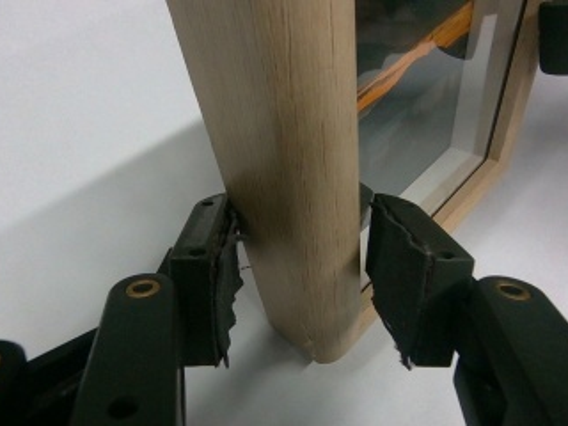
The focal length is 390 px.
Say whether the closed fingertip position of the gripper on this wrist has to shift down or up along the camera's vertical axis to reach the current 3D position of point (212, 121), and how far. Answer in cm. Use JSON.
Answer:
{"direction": "up", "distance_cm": 2.1}

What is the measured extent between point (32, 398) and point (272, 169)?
55mm

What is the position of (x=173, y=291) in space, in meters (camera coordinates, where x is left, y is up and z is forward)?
(0.020, -0.014, 0.069)

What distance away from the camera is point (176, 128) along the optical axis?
178mm

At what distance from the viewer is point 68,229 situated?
14.4 centimetres

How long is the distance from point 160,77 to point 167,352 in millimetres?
173

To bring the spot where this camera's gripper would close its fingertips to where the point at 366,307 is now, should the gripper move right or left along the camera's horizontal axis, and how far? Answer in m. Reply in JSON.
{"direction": "right", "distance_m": 0.020}

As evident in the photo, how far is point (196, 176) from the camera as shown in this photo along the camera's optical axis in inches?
6.49

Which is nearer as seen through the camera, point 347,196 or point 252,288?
point 347,196

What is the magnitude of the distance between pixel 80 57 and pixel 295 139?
18.1cm

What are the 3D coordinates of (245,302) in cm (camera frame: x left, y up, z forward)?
(1.4, -3.2, 13.8)

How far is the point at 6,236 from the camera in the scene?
0.140 m

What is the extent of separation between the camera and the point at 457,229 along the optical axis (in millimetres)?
166

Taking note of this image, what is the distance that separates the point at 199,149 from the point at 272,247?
0.319 ft

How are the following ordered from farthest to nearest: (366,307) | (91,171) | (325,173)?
(91,171), (366,307), (325,173)

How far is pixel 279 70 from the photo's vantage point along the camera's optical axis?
0.061 metres

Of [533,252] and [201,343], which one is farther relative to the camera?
[533,252]

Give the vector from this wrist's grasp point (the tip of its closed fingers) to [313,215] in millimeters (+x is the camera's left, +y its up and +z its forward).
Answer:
(-1, 2, -35)

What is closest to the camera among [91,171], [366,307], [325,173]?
[325,173]

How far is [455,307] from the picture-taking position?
0.075m

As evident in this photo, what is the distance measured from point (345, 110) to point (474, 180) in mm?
110

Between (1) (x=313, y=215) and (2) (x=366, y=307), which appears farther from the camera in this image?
(2) (x=366, y=307)

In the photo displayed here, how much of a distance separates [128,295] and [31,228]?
10.3 cm

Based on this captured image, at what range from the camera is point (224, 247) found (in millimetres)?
84

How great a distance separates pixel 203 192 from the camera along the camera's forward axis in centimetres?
16.1

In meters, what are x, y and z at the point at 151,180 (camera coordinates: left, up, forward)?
(0.056, 0.014, 0.161)

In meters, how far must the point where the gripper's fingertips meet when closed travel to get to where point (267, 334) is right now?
0.047
